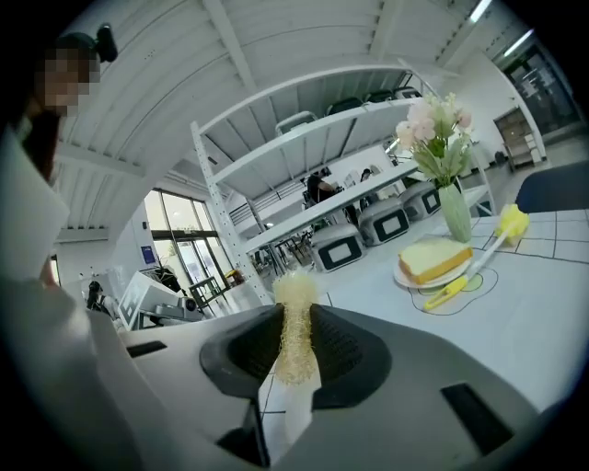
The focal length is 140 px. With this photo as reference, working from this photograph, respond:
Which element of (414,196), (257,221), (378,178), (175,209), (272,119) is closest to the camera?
(378,178)

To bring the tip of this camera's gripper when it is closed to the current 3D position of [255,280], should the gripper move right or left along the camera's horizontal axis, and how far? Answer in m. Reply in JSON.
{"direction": "left", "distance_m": 0.212}

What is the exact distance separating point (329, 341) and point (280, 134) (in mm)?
1015

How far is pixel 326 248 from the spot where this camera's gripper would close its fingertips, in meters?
0.730

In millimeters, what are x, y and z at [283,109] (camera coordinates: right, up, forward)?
(-110, 1000, 849)

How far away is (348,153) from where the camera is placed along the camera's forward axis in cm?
119.6

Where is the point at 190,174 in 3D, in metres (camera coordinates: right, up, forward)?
(-3.956, 2.341, 4.130)

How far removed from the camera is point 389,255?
2.073 feet

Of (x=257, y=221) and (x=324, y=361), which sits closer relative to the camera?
(x=324, y=361)

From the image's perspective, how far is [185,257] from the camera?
12.627 ft

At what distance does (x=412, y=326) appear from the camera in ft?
0.437

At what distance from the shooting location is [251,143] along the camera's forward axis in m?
1.074

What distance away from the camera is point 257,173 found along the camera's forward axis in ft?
2.848

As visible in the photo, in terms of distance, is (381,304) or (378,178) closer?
(381,304)

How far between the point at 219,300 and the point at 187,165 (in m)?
4.557

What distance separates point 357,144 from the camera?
1.086 meters

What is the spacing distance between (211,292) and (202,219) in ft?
12.018

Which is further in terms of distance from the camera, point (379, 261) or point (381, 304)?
point (379, 261)

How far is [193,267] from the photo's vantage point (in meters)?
4.011

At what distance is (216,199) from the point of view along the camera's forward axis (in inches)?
26.87

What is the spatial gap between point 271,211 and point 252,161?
4781 mm

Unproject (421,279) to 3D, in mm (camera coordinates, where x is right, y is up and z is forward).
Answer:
(190, -64, 167)

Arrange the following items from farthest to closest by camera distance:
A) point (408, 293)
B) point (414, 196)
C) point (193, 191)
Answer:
point (193, 191)
point (414, 196)
point (408, 293)

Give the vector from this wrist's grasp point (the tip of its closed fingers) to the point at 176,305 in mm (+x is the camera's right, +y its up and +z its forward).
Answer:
(-155, -38, 32)

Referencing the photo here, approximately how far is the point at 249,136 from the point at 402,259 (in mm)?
1318

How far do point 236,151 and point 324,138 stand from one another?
780 mm

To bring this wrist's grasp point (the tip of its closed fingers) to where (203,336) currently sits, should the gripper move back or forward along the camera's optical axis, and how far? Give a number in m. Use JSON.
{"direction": "back", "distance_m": 0.058}
